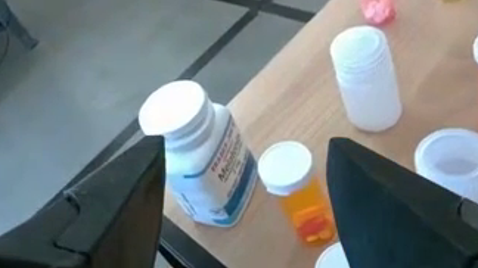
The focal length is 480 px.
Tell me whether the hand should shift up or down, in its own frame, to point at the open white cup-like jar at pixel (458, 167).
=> Down
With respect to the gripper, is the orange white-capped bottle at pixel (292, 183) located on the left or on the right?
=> Right
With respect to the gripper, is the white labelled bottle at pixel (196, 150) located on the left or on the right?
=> Left
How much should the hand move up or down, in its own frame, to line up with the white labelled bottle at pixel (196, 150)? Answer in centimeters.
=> 6.7 centimeters down
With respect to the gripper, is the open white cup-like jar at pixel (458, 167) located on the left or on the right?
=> Right
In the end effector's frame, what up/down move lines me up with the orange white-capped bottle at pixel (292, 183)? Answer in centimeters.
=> 6.6 centimeters down
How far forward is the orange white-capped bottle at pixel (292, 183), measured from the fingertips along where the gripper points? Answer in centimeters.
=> 9.4 centimeters
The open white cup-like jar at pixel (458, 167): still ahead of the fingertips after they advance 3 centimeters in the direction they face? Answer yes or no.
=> Yes
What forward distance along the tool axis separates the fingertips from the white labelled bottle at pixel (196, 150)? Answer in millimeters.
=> 127 millimeters
